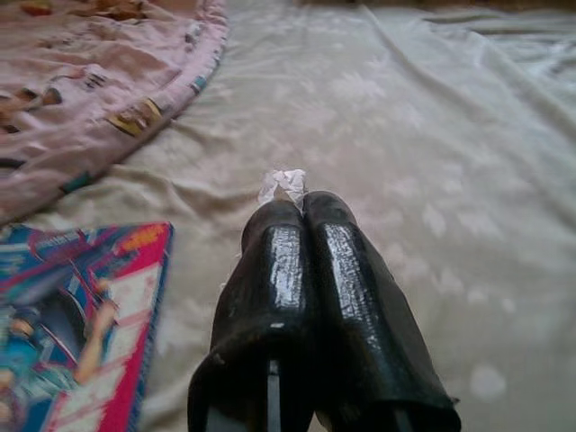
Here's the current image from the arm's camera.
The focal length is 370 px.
Estimate how far the spot at pixel 187,23 lies from the spot at pixel 202,93 in the physical scene. Roughly is fine. Tell me briefly.
Roughly 29 centimeters.

what is distance between the spot at pixel 485,58 and the spot at pixel 235,137
Roughly is fine. Tell me briefly.
46 centimeters or so.

Depth of the spot at pixel 424,281 from the viewer? Roughly is fine. Tell me briefly.
Maybe 30 centimeters.

What depth does the camera see the spot at pixel 235,137 at? Roughly is fine. Tell me briefly.
Estimated at 48 centimeters.

Checking: how far is the spot at pixel 187,23 from my camera right now? Roughly is fine. Tell me briefly.
About 76 centimeters from the camera.

Length of the straight line joining the spot at pixel 116,39 and the spot at pixel 424,281? Roughly is fine. Tell me briefly.
I get 73 centimeters.

checking depth order, the spot at pixel 485,58 or the spot at pixel 116,39 nearer the camera? Tell me briefly.
The spot at pixel 485,58 is closer to the camera.

